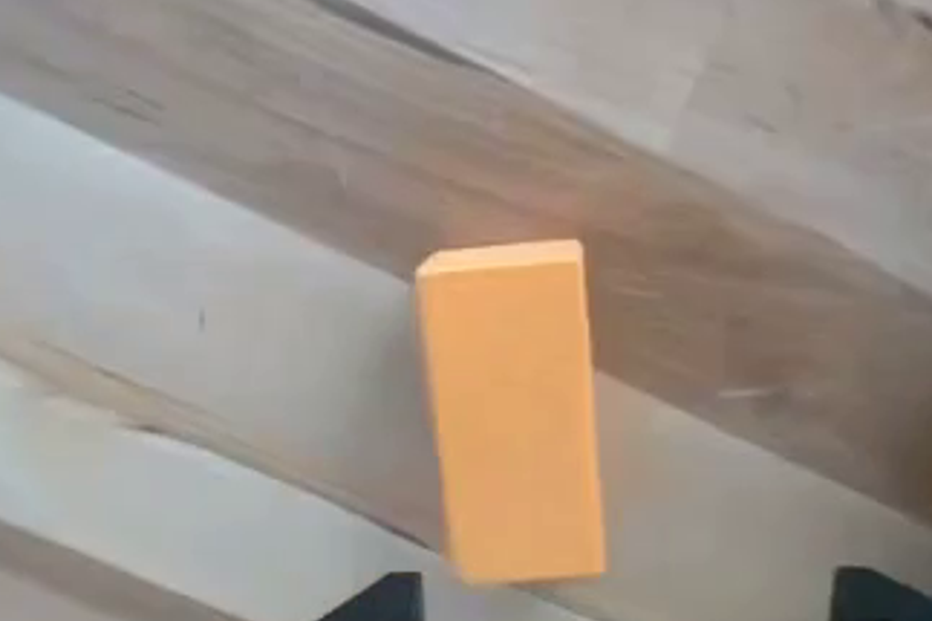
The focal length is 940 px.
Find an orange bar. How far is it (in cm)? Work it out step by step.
Location: (509, 408)
Endpoints: (432, 421), (596, 406)
Span in the image = √((596 − 432)² + (421 − 406)²) = 165 px
True span ≈ 3.0 cm
Distance from the camera = focal length × true span ÷ span in the image = 940 × 3.0 ÷ 165 = 17.1 cm
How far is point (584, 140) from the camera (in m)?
0.184
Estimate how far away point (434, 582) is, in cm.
21.6
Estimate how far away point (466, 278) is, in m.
0.163
